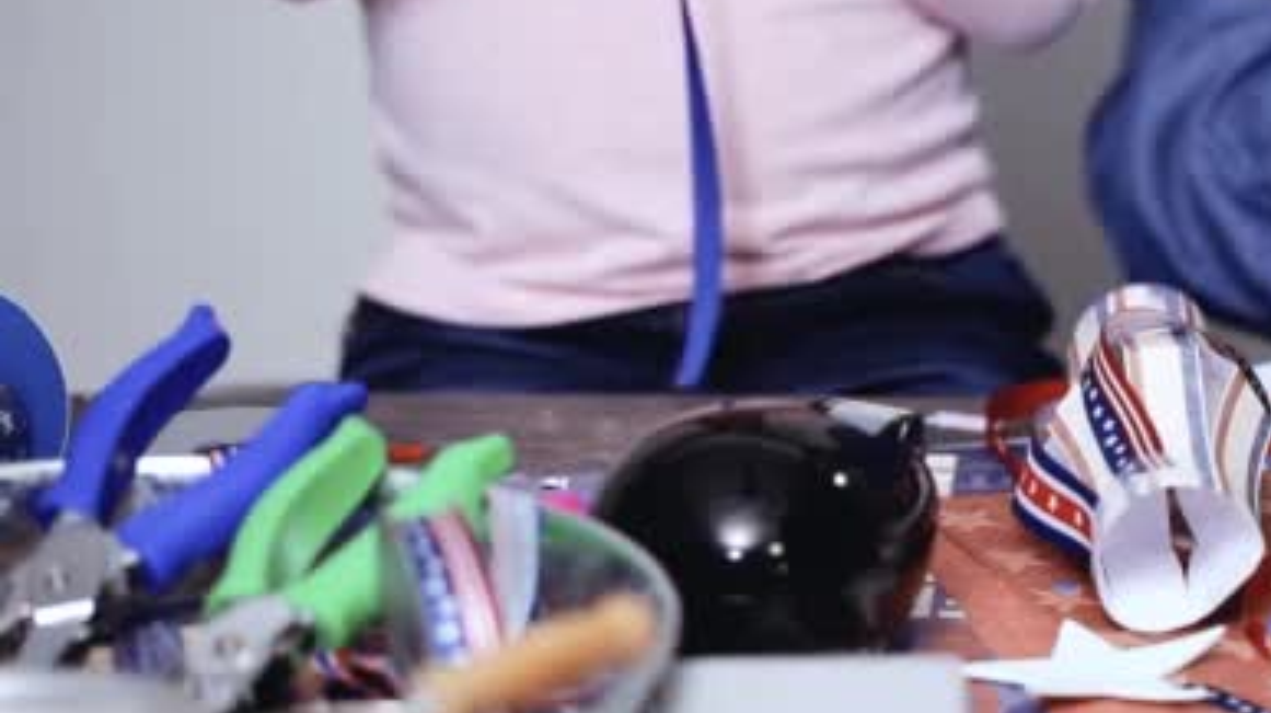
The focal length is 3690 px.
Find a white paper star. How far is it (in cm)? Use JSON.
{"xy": [1105, 668], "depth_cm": 107.9}
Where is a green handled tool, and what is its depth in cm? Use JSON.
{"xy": [290, 563], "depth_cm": 101.2}
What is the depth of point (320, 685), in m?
1.003
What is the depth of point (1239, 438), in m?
1.153
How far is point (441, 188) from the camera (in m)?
1.590
